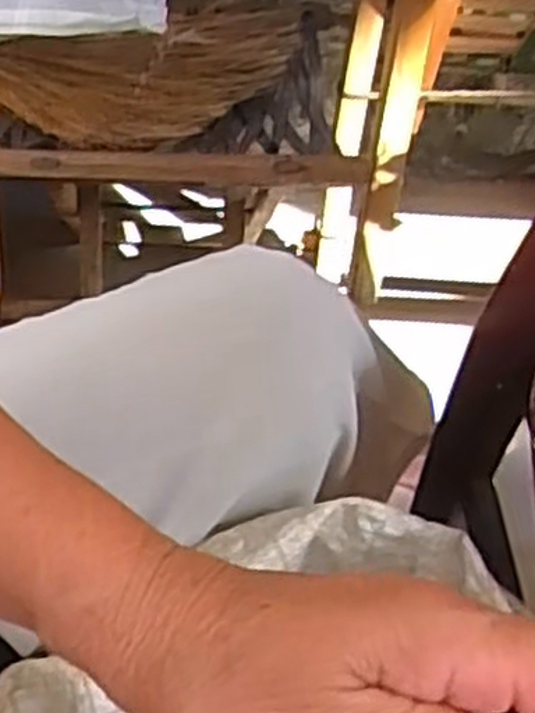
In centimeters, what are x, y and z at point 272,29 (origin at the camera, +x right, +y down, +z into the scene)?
(0.4, -28.5, 83.4)

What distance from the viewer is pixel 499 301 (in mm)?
548

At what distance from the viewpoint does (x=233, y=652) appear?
9.41 inches

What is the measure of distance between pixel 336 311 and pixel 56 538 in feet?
0.908

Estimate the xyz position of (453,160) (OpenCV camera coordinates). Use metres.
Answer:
(0.229, -0.245, 1.220)

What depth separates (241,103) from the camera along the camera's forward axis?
31.76 inches

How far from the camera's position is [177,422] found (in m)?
0.455

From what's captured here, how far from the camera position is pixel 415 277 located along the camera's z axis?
42.36 inches

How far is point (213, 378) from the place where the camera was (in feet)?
1.518

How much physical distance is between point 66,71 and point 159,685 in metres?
0.662

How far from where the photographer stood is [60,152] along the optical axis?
0.739 metres

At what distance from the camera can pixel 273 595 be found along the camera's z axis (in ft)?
0.823

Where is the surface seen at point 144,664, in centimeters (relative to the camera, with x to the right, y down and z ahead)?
(-3.1, 7.6, 24.6)

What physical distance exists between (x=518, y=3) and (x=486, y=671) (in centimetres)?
77.9

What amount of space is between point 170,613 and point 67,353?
0.247 meters

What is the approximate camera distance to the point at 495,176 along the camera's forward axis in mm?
1242

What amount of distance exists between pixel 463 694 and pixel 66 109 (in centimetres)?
62.7

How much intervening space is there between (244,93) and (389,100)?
13.1 centimetres
